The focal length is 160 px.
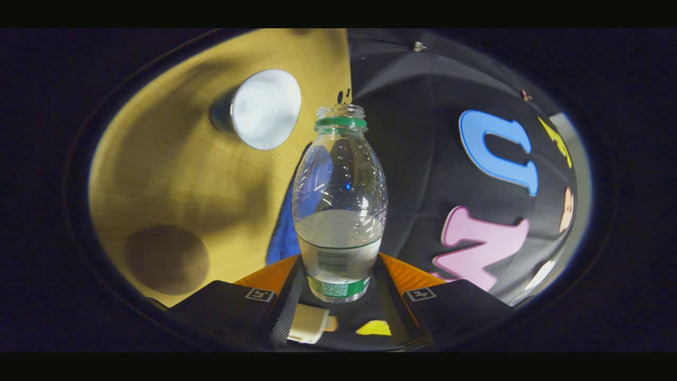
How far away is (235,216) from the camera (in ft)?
0.50

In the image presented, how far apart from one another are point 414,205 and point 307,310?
47.3cm

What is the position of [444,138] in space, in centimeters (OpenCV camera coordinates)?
(32.2, -22.3, 36.2)

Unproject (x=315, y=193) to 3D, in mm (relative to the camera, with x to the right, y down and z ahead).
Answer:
(-14, -6, 92)

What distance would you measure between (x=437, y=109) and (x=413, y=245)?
1.624 feet

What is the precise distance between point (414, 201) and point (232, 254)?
39.9 cm

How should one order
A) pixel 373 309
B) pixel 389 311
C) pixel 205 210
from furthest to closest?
pixel 373 309 → pixel 205 210 → pixel 389 311

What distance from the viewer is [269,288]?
78 millimetres

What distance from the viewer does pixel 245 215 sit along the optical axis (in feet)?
0.56

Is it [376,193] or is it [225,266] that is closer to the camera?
[376,193]

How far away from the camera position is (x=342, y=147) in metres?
0.09

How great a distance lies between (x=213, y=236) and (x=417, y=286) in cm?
18.5

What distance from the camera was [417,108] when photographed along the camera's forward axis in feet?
1.26

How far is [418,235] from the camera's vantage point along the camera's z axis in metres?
0.36

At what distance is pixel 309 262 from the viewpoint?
4.48 inches

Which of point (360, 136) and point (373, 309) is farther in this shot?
point (373, 309)

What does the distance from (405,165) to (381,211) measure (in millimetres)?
357

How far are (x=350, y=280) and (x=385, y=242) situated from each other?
0.966 ft

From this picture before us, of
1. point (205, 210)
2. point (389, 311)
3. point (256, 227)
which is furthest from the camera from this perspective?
point (256, 227)

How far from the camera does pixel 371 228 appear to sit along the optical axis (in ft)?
0.33

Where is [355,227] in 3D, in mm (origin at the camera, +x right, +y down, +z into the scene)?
(10, 17, 95)

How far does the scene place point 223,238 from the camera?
13.7 centimetres

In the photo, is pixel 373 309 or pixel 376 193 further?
pixel 373 309
